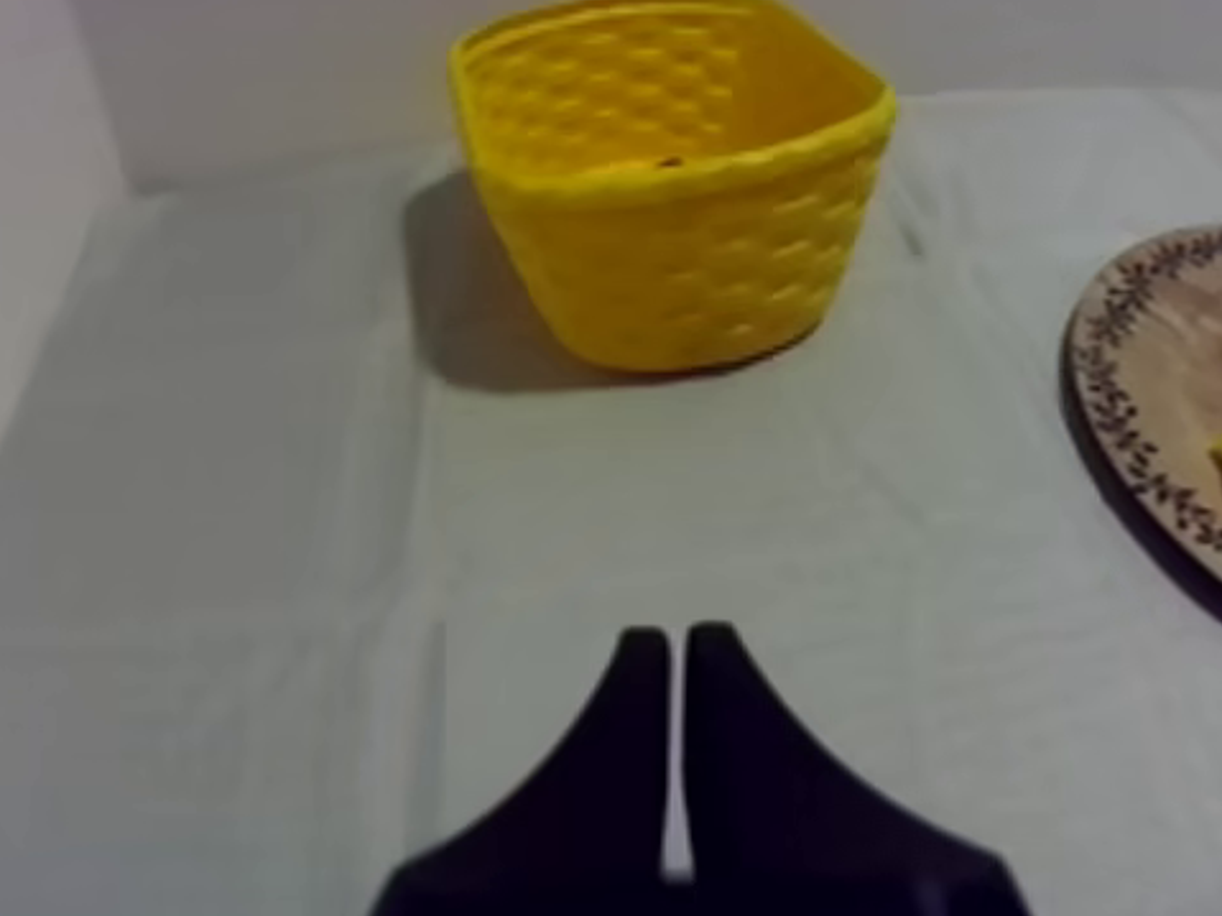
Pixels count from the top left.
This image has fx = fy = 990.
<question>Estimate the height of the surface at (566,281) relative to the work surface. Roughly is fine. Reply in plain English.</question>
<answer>Its height is 60 mm.</answer>
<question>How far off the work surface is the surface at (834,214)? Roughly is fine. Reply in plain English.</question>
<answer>It's 72 mm up.</answer>
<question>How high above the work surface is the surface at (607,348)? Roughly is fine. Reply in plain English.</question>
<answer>Its height is 18 mm.</answer>
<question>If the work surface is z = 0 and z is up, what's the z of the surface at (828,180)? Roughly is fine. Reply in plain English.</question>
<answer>It's 92 mm up.</answer>
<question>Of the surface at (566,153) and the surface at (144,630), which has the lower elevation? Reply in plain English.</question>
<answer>The surface at (144,630) is lower.</answer>
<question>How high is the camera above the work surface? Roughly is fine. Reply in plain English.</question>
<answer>The camera is at 292 mm.</answer>
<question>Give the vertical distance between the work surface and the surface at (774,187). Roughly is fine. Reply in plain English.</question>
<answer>Its height is 96 mm.</answer>
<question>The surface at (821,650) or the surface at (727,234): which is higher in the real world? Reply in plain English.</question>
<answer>It's the surface at (727,234).</answer>
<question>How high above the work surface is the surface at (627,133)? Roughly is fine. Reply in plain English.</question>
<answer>It's 25 mm up.</answer>
